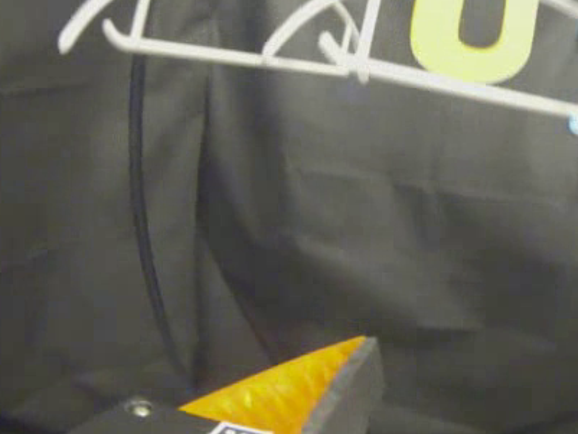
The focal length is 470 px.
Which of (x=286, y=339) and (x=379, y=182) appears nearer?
(x=379, y=182)

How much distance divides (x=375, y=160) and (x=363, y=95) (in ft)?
0.558

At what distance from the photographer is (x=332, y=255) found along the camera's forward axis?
43.14 inches

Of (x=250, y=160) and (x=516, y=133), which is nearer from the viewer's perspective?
(x=516, y=133)

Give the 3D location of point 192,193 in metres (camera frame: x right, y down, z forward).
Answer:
(-0.254, -0.054, 1.190)

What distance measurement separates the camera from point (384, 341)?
1.103 metres

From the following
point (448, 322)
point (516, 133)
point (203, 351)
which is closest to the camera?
point (516, 133)

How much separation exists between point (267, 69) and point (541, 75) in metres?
0.659

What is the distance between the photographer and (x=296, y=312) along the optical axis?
1.217 m

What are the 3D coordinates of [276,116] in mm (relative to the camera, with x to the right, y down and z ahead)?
(-36, -266, 1083)

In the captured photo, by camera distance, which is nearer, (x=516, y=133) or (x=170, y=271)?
(x=516, y=133)

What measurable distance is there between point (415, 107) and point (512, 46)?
283mm

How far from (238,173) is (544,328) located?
0.841 metres

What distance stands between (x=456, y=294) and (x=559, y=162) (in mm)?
420

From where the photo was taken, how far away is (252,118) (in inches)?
44.08

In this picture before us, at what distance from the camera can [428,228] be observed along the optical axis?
39.39 inches

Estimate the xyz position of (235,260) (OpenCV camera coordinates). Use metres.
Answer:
(-0.151, 0.136, 1.258)

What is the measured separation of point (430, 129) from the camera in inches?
37.70

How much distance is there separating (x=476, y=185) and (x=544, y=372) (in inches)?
22.49

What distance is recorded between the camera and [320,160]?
106.9cm

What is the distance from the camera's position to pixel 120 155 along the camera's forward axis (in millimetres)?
1040

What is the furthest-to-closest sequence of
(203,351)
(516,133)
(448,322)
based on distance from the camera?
(203,351)
(448,322)
(516,133)

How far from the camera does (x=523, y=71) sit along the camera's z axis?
88.1 centimetres
